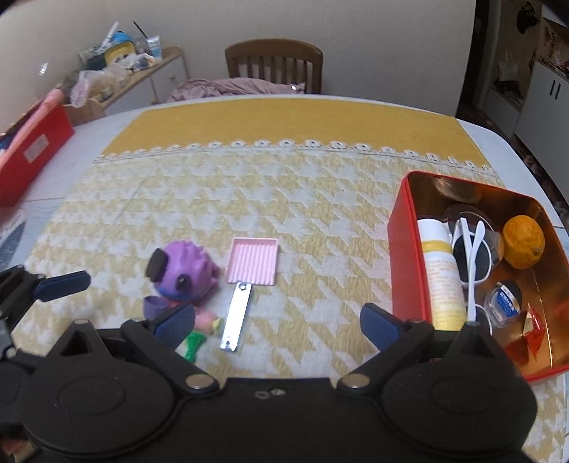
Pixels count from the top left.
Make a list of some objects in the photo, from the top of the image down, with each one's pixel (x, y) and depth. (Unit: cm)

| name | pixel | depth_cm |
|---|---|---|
| wooden chair | [274, 60] | 89.8 |
| white cabinet | [164, 81] | 82.9 |
| white cabinet | [141, 95] | 71.3 |
| pink plastic tray | [252, 261] | 23.3 |
| purple toy | [182, 270] | 18.3 |
| silver metal strip | [239, 302] | 21.0 |
| white yellow bottle | [448, 312] | 13.8 |
| green plastic toy | [195, 339] | 18.8 |

